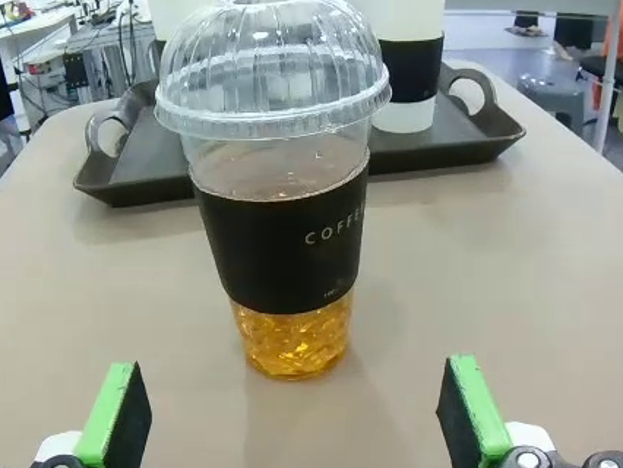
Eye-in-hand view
Looking at this photo, what's the depth of the spot at (465, 0)?
[A] 329 cm
[B] 704 cm
[C] 154 cm
C
is the spot at (614, 318) more distant from the lens than the spot at (325, 19)
[A] No
[B] Yes
B
Which of the spot at (230, 117) and the spot at (524, 378) is at the greater distance from the camera?
[A] the spot at (230, 117)
[B] the spot at (524, 378)
B
Tell me the distance between the camera and the spot at (588, 180).
[A] 17 cm
[B] 26 cm
[C] 64 cm
[D] 41 cm
D
What is the distance between the camera and the spot at (0, 104)?
[A] 327 cm
[B] 233 cm
B
